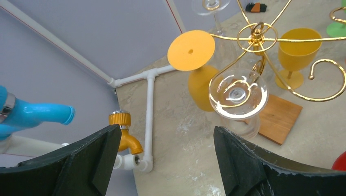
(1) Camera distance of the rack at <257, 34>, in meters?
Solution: 0.255 meters
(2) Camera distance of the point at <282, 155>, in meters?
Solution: 0.455 meters
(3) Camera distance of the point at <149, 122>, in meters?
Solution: 0.618 meters
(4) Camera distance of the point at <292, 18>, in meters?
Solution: 0.617 meters
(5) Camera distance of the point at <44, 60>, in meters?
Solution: 0.507 meters
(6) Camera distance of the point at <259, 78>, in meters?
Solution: 0.212 meters
